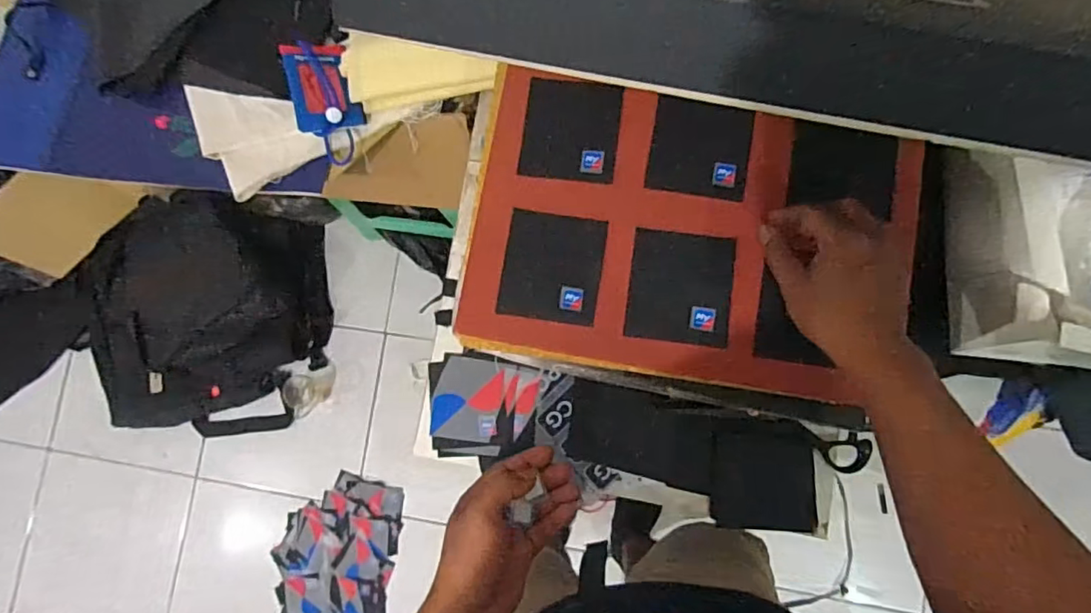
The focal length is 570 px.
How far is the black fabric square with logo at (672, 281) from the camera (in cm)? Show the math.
Edges: (687, 233), (675, 342)
True size ≈ 9.9 cm
Size in pixels = sqrt((687 - 675)^2 + (342 - 233)^2) = 110 px
Distance from the camera = focal length * true size / size in pixels = 570 * 9.9 / 110 = 51.3 cm
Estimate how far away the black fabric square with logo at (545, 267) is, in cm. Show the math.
Edges: (559, 215), (544, 320)
True size ≈ 9.7 cm
Size in pixels = sqrt((559 - 544)^2 + (320 - 215)^2) = 106 px
Distance from the camera = focal length * true size / size in pixels = 570 * 9.7 / 106 = 52.2 cm
